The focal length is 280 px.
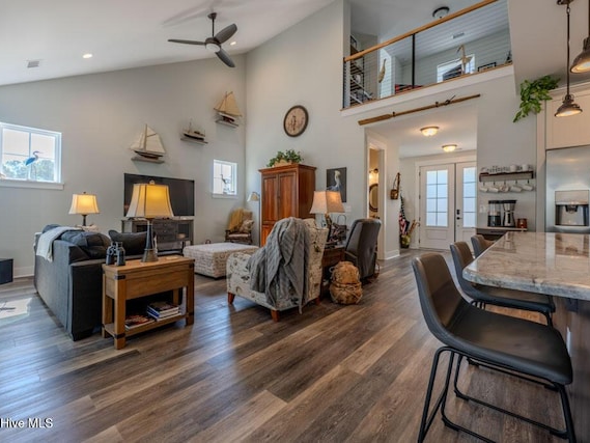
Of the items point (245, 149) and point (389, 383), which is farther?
point (245, 149)

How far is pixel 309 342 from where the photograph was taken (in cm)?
230

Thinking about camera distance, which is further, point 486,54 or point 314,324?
point 486,54

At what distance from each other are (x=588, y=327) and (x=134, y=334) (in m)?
2.76

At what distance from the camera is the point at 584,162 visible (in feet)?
10.3

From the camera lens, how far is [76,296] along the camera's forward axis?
223 centimetres

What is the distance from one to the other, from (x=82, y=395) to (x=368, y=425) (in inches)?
62.0

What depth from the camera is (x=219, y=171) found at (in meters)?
6.97

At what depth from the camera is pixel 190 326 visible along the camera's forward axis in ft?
8.39

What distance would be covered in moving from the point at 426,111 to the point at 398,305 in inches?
124

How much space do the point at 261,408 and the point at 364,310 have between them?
1.79 metres

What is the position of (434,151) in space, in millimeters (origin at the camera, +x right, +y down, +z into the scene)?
(3554, -1770, 7345)

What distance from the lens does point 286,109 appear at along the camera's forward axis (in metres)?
6.55

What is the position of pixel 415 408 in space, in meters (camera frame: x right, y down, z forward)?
(0.65, 1.01, 1.56)

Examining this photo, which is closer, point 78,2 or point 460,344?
point 460,344

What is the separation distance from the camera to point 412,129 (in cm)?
544

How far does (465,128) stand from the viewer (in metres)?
5.31

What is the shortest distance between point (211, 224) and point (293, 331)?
468cm

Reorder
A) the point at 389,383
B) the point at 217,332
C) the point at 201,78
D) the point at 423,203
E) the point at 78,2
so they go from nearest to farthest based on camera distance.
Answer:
the point at 389,383 → the point at 217,332 → the point at 78,2 → the point at 201,78 → the point at 423,203

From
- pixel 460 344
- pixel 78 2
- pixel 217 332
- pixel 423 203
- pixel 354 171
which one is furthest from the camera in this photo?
pixel 423 203

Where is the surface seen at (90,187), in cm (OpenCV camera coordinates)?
(-360, -60, 493)

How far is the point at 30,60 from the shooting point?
359cm

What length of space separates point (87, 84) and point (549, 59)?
6.60 metres
